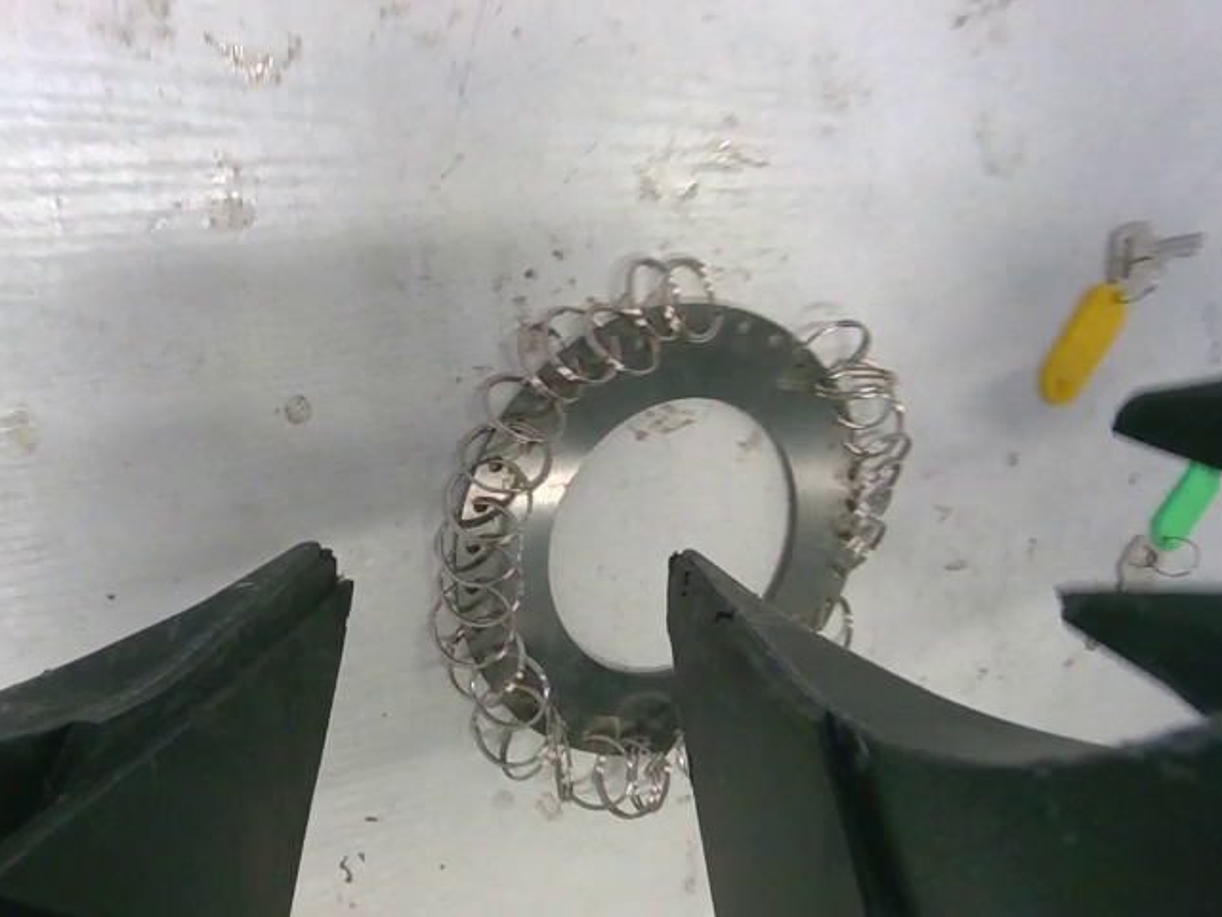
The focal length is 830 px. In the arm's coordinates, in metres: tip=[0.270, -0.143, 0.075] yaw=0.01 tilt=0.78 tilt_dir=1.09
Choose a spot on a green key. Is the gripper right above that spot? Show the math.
Green key: at (1192, 495)
Going straight down, the gripper lands at: (396, 481)
Offset right in the picture ~ 0.351 m
Offset up in the picture ~ -0.038 m
Picture right, in the arm's axes = (cos(yaw), sin(yaw)) = (cos(0.01), sin(0.01)) = (1.000, 0.010)
Picture up, in the arm's axes = (-sin(yaw), cos(yaw)) = (-0.010, 1.000)
Move = offset right * picture right + offset up * picture up = 0.351 * (1.000, 0.010) + (-0.038) * (-0.010, 1.000) = (0.351, -0.034) m
New position = tip + move = (0.270, -0.143) + (0.351, -0.034) = (0.621, -0.177) m
Length of the move = sqrt(0.351**2 + (-0.034)**2) = 0.353 m
Lined up (within 0.02 m)? 0.353 >= 0.02, so no
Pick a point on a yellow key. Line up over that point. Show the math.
Yellow key: at (1091, 329)
Going straight down, the gripper lands at: (396, 481)
Offset right in the picture ~ 0.263 m
Offset up in the picture ~ 0.035 m
Picture right, in the arm's axes = (cos(yaw), sin(yaw)) = (cos(0.01), sin(0.01)) = (1.000, 0.010)
Picture up, in the arm's axes = (-sin(yaw), cos(yaw)) = (-0.010, 1.000)
Move = offset right * picture right + offset up * picture up = 0.263 * (1.000, 0.010) + 0.035 * (-0.010, 1.000) = (0.263, 0.038) m
New position = tip + move = (0.270, -0.143) + (0.263, 0.038) = (0.533, -0.105) m
Length of the move = sqrt(0.263**2 + 0.038**2) = 0.266 m
Lined up before the move (within 0.02 m)? 0.266 >= 0.02, so no
